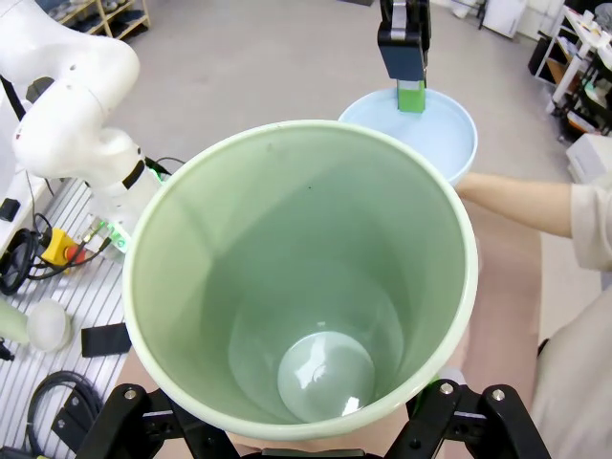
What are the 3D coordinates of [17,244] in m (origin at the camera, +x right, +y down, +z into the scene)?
(-0.728, 0.015, 0.640)

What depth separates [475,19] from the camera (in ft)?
8.955

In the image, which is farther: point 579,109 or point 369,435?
point 579,109

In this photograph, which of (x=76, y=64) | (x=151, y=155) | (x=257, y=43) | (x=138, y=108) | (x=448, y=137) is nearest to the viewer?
(x=448, y=137)

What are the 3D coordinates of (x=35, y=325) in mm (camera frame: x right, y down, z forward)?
(-568, 180, 538)

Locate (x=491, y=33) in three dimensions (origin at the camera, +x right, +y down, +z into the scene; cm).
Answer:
(173.7, -196.4, 260.9)

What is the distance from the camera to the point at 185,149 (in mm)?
1783

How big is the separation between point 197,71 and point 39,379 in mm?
2185

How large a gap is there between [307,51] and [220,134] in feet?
3.248

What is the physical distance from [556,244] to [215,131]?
196.2 centimetres

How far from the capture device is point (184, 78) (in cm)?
210.2

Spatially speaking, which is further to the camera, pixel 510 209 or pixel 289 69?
pixel 289 69

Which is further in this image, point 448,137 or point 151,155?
point 151,155

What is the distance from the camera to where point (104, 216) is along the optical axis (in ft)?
1.977

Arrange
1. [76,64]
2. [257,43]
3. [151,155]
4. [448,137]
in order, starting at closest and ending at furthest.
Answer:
[448,137] < [76,64] < [151,155] < [257,43]

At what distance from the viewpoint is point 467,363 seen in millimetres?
437

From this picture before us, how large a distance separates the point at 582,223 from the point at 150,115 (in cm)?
222.0

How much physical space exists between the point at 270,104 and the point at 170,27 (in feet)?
5.169

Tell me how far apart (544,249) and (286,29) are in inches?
94.09

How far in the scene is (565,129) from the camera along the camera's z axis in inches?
74.87

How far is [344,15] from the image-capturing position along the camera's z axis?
255.2 centimetres

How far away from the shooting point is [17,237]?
0.640 metres

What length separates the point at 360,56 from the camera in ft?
7.289
